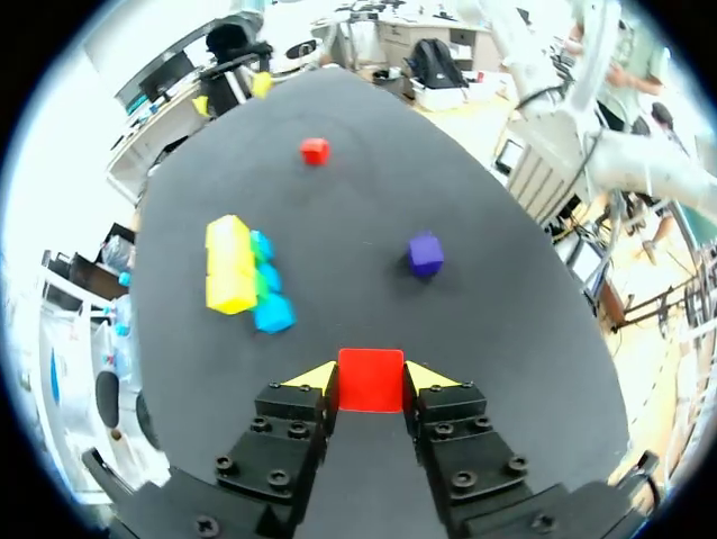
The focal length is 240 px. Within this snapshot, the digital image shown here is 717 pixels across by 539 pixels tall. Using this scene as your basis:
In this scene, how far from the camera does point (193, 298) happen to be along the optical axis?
0.289m

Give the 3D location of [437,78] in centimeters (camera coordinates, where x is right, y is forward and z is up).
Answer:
(57.1, 127.5, 144.9)

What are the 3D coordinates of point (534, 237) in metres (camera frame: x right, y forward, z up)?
(0.229, 0.245, 0.043)

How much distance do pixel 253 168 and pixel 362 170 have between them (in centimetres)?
20.5

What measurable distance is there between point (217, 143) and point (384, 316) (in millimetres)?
558

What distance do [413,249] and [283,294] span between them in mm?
155

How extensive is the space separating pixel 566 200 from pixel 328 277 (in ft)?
1.791

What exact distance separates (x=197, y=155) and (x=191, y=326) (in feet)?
1.453

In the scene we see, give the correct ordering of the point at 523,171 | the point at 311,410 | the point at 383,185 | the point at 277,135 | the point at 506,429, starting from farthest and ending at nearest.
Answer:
the point at 523,171 > the point at 277,135 > the point at 383,185 > the point at 506,429 > the point at 311,410

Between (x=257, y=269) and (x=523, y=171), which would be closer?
(x=257, y=269)

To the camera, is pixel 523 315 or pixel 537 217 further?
pixel 537 217

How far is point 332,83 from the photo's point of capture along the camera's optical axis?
0.470m

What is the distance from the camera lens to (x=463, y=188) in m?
0.288

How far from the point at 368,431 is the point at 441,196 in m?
0.292

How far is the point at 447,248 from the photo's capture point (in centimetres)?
25.9

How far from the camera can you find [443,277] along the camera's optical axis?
0.811 ft

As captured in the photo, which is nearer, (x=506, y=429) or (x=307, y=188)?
(x=506, y=429)

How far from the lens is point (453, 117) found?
147.4 cm

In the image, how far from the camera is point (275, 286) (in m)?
0.259

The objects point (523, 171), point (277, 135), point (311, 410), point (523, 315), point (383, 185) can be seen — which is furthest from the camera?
point (523, 171)

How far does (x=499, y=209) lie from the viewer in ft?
0.878

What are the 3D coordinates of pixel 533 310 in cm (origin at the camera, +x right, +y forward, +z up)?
(19.9, 21.4, -4.5)

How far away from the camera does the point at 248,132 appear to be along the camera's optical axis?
430 millimetres
